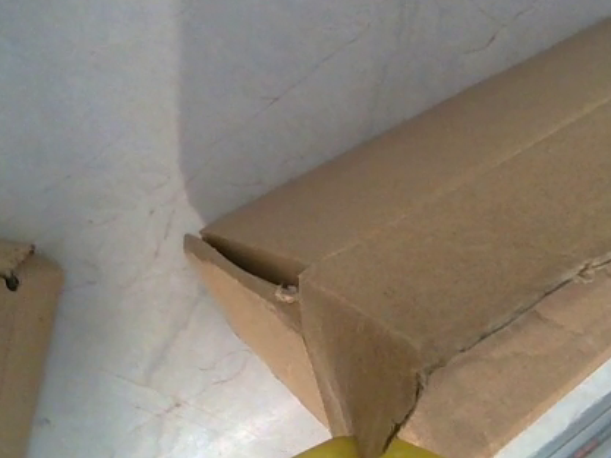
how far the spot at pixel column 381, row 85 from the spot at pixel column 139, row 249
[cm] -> roughly 14.0 cm
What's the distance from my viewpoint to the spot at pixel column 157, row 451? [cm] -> 26.6 cm from the camera.
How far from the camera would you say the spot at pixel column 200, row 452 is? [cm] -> 27.2 cm from the camera.
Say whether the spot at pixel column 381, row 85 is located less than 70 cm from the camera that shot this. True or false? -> true
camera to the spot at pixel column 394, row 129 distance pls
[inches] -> Approximately 11.1 in.
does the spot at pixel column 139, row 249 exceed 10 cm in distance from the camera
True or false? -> true
